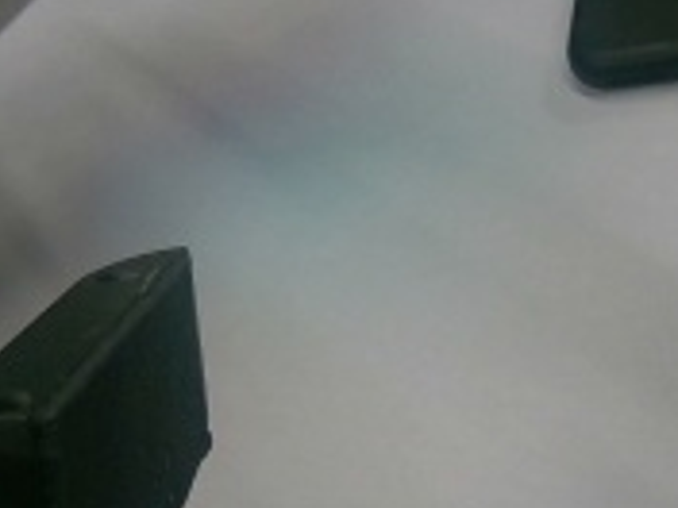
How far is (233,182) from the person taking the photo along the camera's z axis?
0.280 metres

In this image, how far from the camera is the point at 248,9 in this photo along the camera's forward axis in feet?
1.077

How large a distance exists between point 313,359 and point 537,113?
91 mm

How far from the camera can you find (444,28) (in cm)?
26.8

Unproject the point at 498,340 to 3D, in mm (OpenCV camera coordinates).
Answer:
(39, 21, 200)

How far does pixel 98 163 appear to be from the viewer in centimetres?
32.2

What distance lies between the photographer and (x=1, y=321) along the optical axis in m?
0.300

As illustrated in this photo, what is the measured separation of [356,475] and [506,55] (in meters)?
0.130

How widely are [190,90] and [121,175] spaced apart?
0.130 feet

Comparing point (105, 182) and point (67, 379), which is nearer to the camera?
point (67, 379)

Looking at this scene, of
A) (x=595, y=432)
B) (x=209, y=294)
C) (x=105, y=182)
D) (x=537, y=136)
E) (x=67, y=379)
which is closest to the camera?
(x=67, y=379)

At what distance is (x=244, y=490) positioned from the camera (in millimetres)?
214

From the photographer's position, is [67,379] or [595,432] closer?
[67,379]

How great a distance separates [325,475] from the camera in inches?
8.05

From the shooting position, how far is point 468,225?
0.732 feet

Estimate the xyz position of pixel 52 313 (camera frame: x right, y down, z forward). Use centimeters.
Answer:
(-2.9, 0.6, 8.9)

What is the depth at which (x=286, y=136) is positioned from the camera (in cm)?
27.8

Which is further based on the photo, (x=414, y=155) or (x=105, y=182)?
(x=105, y=182)

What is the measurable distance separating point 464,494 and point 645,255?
0.230 ft

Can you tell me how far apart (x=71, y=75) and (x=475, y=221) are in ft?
0.701

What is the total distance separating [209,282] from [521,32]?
0.120m

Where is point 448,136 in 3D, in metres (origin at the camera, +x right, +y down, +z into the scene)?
(0.032, -0.034, 0.243)

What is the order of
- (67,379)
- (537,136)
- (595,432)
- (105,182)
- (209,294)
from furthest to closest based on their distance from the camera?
(105,182), (209,294), (537,136), (595,432), (67,379)
